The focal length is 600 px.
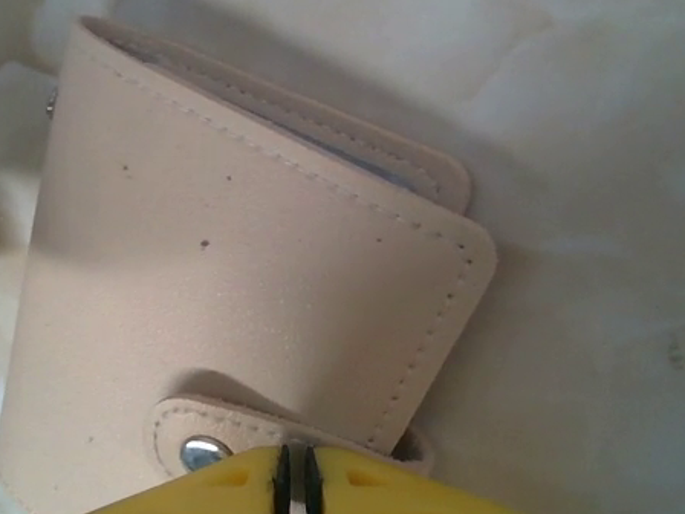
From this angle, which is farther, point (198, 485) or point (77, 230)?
point (77, 230)

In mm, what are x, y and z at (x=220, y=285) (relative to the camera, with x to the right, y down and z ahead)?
(-18, 4, 89)

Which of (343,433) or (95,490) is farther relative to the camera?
(95,490)

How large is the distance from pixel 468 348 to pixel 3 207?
0.367 ft

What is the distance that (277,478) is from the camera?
8.0 centimetres

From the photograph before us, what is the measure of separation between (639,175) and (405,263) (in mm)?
30

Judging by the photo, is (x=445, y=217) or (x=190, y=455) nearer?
(x=445, y=217)

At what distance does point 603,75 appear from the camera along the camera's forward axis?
0.075 metres

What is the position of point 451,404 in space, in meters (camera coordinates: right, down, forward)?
(0.016, 0.022, 0.094)

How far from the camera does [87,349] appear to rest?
105 mm

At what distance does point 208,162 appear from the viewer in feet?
0.280

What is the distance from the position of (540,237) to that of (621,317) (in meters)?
0.014

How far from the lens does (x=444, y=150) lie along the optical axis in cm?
8.6

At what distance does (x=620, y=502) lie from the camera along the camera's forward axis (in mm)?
85

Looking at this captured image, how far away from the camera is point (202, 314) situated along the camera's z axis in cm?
9.2

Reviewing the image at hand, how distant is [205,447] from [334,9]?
0.232 feet

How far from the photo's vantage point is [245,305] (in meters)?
0.089

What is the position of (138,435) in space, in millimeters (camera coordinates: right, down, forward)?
(-36, 31, 104)

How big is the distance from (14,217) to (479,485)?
0.378ft

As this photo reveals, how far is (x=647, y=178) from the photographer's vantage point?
2.97 inches

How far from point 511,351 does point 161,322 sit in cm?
5.4
